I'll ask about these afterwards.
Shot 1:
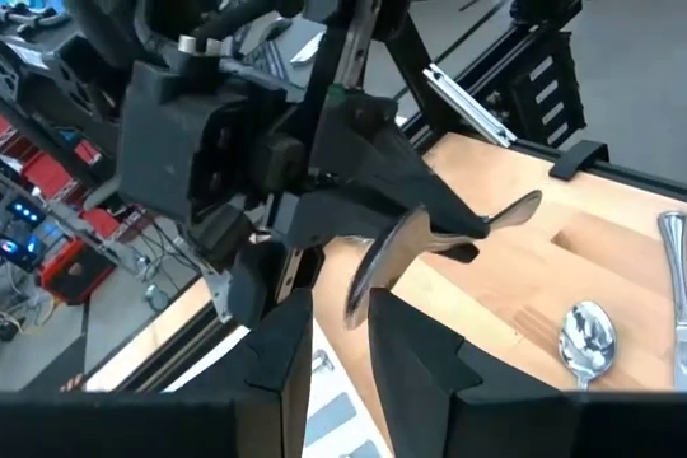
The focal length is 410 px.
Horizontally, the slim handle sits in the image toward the right.
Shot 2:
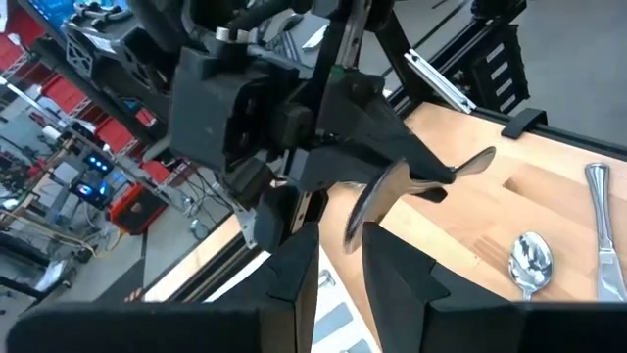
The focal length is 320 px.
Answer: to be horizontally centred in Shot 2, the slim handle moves left.
